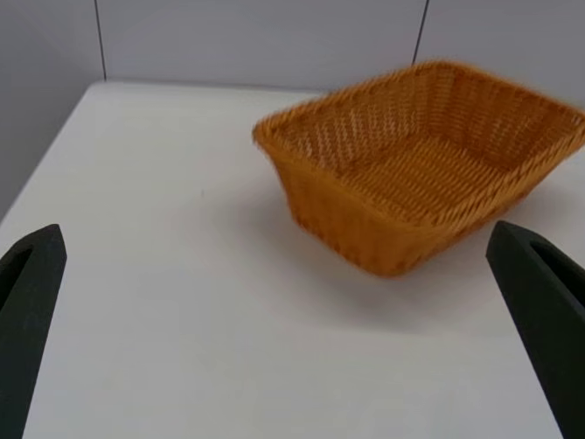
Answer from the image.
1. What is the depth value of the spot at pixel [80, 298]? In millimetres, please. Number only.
426
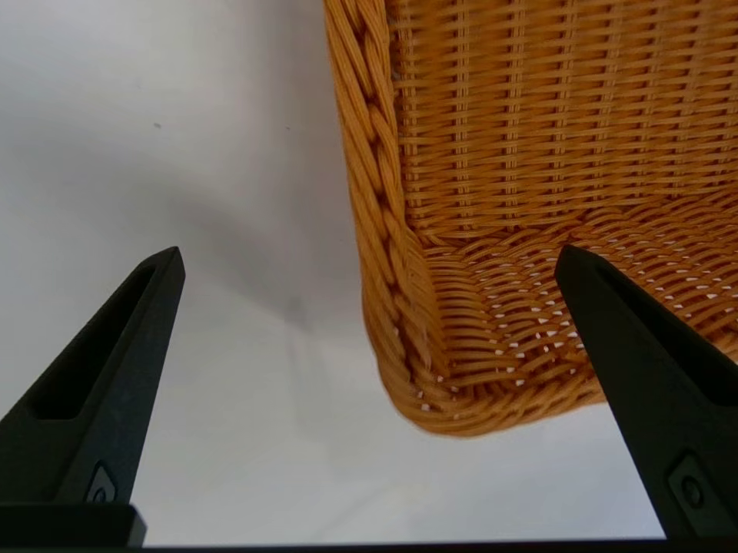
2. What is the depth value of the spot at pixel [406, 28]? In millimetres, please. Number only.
198
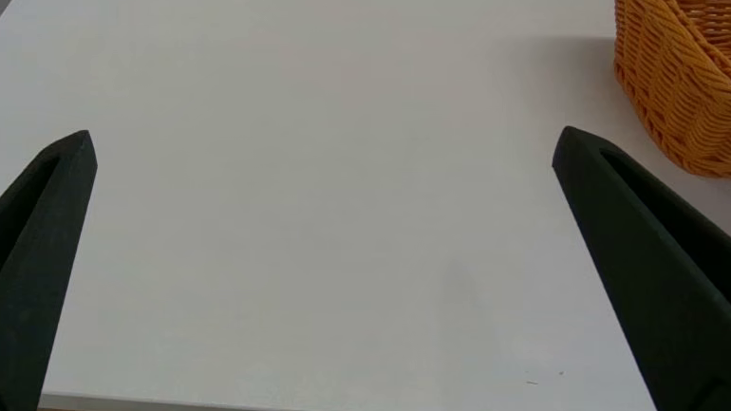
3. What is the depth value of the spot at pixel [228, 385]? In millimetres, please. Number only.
276
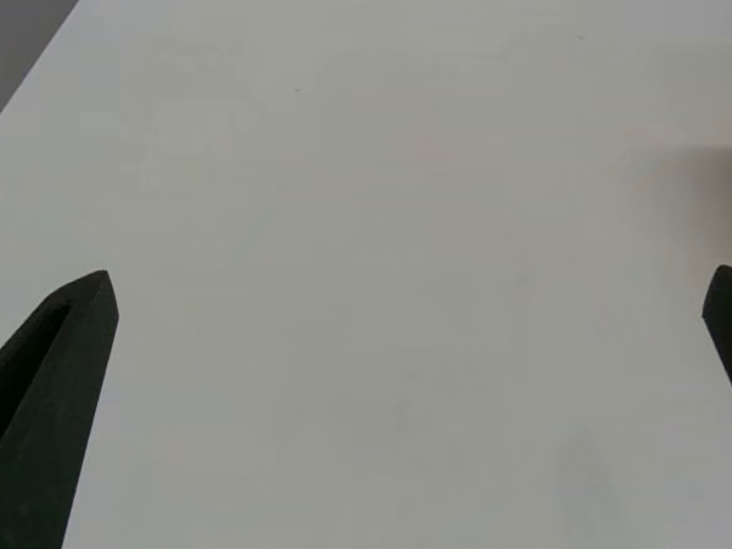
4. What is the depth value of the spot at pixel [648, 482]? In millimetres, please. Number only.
310
